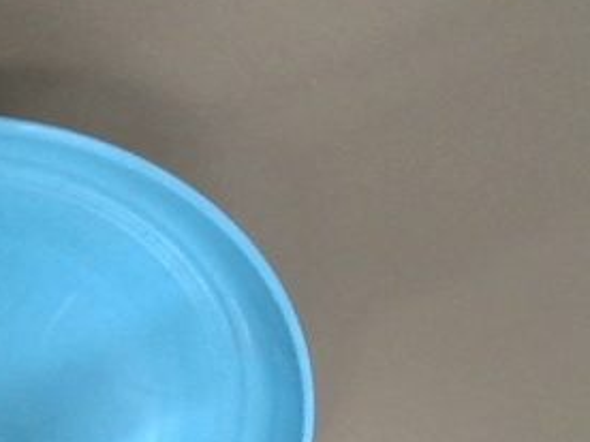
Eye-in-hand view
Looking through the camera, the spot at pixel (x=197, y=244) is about 22 cm away.
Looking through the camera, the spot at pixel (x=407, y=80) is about 24 cm away.
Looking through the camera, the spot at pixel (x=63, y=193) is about 20 cm away.
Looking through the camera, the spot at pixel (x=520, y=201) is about 27 cm away.
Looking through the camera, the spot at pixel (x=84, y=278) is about 22 cm away.
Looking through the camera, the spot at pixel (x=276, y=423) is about 24 cm away.
